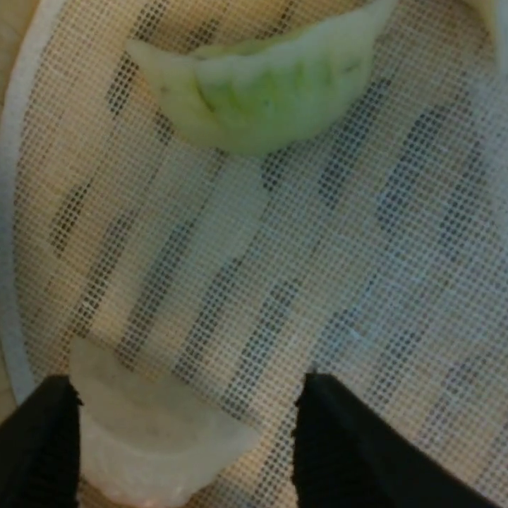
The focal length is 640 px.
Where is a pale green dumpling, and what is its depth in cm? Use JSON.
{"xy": [262, 99], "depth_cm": 12.8}
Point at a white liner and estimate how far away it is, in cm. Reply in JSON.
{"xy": [354, 282], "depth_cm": 14.1}
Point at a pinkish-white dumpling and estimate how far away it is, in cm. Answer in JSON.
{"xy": [149, 445], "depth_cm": 13.8}
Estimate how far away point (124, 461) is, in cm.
13.7
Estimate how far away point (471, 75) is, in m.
0.134
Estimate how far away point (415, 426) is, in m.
0.135
